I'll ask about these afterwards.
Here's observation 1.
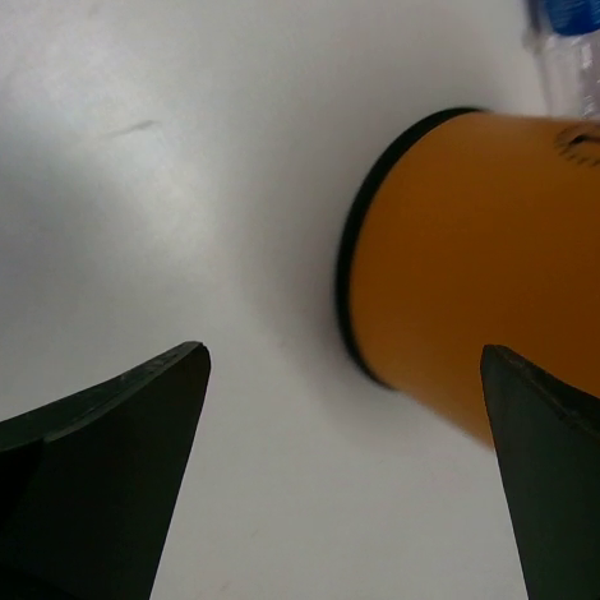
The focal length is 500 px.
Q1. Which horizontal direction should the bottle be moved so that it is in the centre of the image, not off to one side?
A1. left

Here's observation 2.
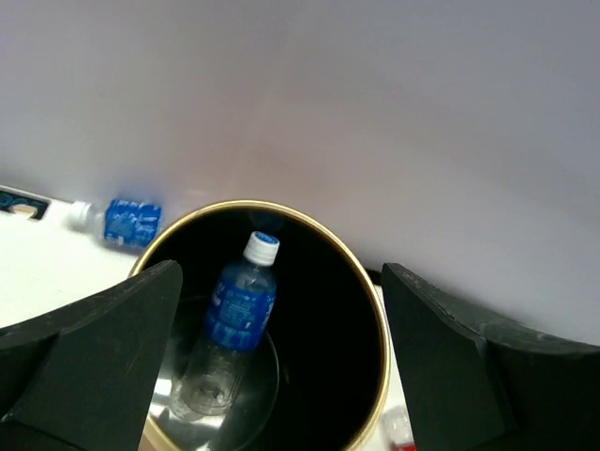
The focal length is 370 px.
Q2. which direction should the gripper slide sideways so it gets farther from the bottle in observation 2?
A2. right

